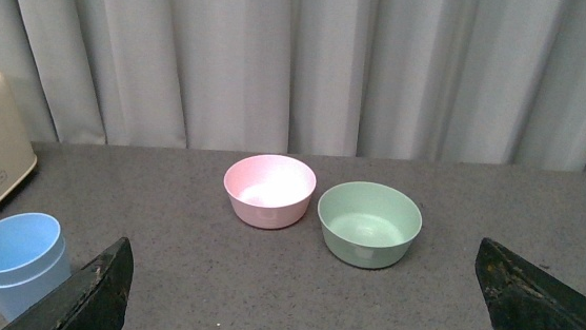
Prompt: To center the blue cup on the gripper's axis, what sideways and vertical motion is required in meters?
Response: left by 0.248, down by 0.215

Prompt: Forward gap along the approach axis between gripper tips and the blue cup in meters? Just the number.
Response: 0.223

